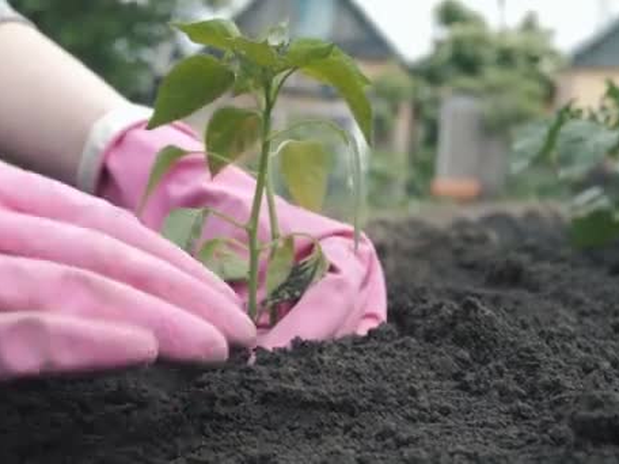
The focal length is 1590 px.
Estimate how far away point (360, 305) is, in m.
0.902
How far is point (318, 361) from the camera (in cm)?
82.2
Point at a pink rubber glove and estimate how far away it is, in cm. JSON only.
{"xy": [232, 197], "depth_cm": 94.6}
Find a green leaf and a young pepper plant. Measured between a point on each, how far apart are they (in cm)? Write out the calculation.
Green leaf: at (345, 86), depth ≈ 82.1 cm
Young pepper plant: at (269, 144), depth ≈ 84.8 cm
Gap in the image plane ≈ 4.8 cm
Depth gap = 84.8 - 82.1 = 2.7 cm
Straight-line distance = sqrt(gap in the image plane^2 + depth gap^2) = sqrt(4.8^2 + 2.7^2) = 5.5 cm
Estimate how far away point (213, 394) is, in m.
0.793
